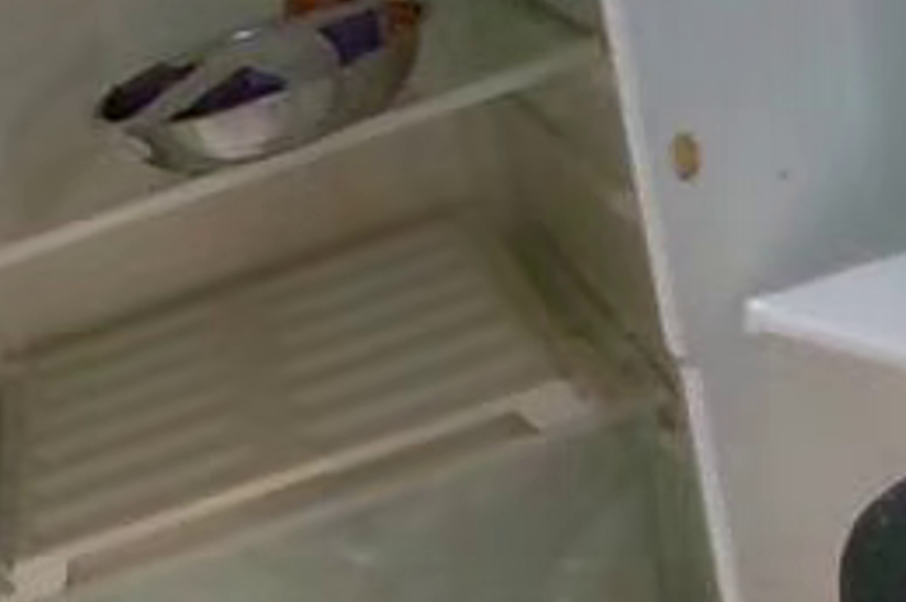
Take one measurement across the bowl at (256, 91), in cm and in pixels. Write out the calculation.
Physical size ~ 13.5 cm
Edges: (125, 135), (417, 38)
Apparent size = sqrt((417 - 125)**2 + (135 - 38)**2) = 308 px
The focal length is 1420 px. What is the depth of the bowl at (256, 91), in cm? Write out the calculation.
Depth = focal length * physical size / apparent size = 1420 * 13.5 / 308 = 62.2 cm
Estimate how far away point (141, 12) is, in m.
0.850
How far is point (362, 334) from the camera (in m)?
0.821
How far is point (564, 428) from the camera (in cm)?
70.4
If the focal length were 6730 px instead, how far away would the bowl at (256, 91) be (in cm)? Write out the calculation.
Depth = focal length * physical size / apparent size = 6730 * 13.5 / 308 = 295.0 cm
